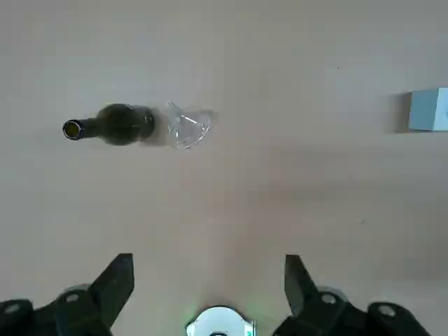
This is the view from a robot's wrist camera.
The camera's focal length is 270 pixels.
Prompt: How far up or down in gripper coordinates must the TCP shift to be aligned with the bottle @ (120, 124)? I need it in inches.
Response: up: 3.7

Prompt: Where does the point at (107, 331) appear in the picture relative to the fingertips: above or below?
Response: below

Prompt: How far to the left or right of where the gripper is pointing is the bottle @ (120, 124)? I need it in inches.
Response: left: 7.6

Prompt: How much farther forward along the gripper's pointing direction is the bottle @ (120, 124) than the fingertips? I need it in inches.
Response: 14.3

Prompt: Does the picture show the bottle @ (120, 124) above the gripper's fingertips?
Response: yes

